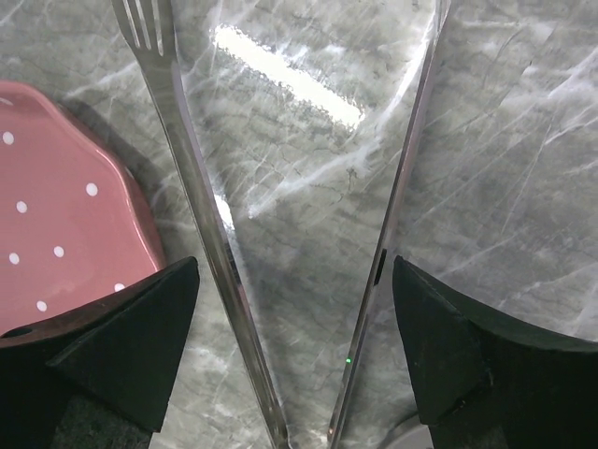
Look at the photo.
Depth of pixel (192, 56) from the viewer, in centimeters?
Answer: 16.6 centimeters
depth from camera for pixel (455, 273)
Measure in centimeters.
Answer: 16.5 centimeters
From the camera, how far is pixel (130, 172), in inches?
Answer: 7.2 inches
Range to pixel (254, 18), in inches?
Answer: 6.2 inches
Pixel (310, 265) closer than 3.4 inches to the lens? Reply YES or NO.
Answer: NO
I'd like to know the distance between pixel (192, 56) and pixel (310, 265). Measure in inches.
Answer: 4.4 inches
